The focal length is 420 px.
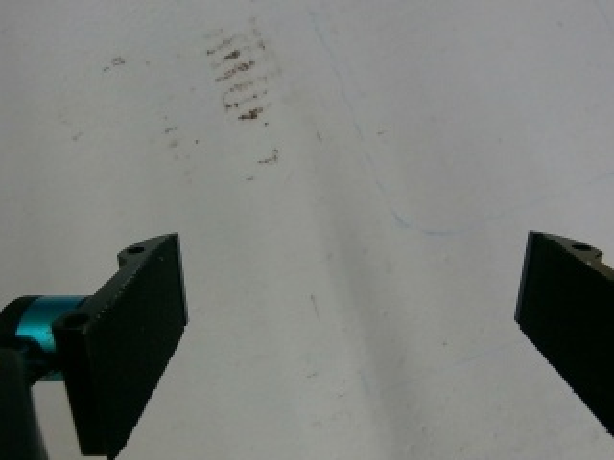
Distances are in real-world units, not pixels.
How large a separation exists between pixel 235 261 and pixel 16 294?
143 mm

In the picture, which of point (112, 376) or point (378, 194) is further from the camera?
point (378, 194)

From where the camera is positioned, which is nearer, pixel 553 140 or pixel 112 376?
pixel 112 376

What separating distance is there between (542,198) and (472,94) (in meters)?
0.078

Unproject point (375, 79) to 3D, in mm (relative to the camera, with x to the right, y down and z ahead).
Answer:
(45, -99, 274)

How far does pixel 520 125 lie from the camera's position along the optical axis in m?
0.263

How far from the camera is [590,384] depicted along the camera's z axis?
8.2 cm

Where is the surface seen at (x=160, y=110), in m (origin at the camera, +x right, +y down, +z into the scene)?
(-0.099, -0.081, 0.279)

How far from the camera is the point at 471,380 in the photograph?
0.239 meters

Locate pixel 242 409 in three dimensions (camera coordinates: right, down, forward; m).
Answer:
(-0.038, 0.105, 0.244)

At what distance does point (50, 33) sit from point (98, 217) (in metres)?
0.142

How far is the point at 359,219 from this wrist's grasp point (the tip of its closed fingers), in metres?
0.149

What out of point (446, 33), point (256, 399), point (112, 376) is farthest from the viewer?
point (446, 33)

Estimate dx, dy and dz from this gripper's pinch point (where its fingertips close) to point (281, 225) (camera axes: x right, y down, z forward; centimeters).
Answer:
(-2.5, -0.9, 14.9)

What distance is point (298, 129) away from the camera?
27.1 centimetres

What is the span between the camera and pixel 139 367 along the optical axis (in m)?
0.080

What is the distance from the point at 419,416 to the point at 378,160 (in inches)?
6.09

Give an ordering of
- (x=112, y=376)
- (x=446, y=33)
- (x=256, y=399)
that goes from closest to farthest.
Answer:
(x=112, y=376)
(x=256, y=399)
(x=446, y=33)

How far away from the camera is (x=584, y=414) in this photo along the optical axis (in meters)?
0.233

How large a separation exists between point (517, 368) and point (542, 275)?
0.566 feet

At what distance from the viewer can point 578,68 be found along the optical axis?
0.876 ft

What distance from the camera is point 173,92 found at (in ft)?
0.920

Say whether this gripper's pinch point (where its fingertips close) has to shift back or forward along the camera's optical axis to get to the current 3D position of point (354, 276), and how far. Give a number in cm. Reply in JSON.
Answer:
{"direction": "forward", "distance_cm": 14.1}

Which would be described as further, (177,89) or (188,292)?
(177,89)

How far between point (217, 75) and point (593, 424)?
311mm

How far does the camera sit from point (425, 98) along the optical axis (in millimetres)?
269

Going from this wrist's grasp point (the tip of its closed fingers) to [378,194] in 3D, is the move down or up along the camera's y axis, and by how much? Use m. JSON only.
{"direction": "up", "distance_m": 0.029}
